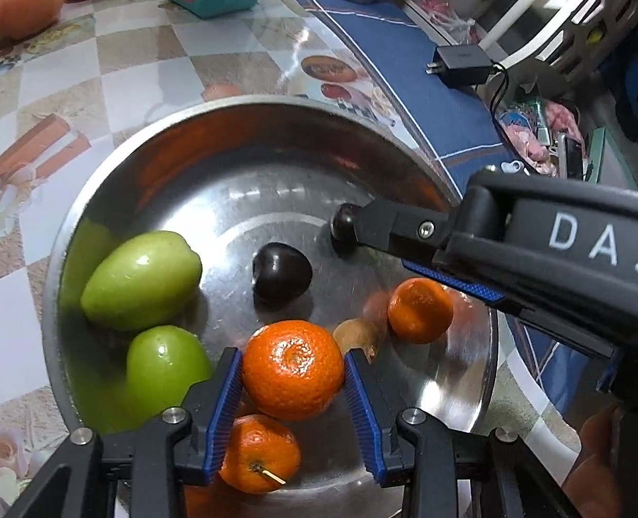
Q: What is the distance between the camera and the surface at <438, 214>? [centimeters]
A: 9.3 cm
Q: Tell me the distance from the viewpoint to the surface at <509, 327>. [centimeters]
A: 22.6 cm
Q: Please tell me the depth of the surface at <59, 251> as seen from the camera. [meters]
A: 0.095 m
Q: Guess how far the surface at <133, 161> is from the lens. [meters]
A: 0.123 m
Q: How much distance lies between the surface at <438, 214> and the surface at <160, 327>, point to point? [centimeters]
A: 10.6 cm
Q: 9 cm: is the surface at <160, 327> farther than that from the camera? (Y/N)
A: Y
